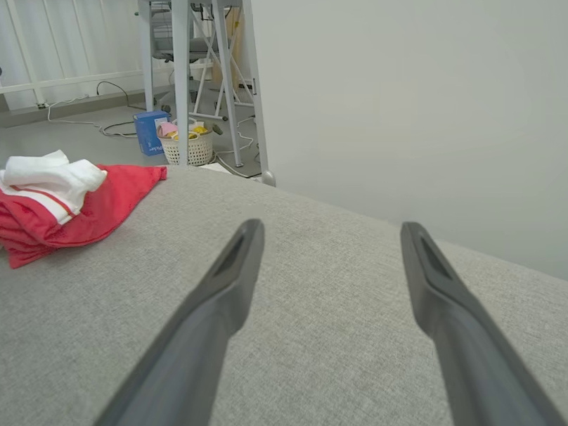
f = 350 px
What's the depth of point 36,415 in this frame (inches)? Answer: 8.0 inches
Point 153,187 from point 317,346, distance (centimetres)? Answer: 35.4 centimetres
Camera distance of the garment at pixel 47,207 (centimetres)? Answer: 31.5 centimetres
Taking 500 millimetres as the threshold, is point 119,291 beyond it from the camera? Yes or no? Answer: No
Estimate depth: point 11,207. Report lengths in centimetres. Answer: 31.2 centimetres
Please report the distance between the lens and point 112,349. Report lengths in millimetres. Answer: 239 millimetres
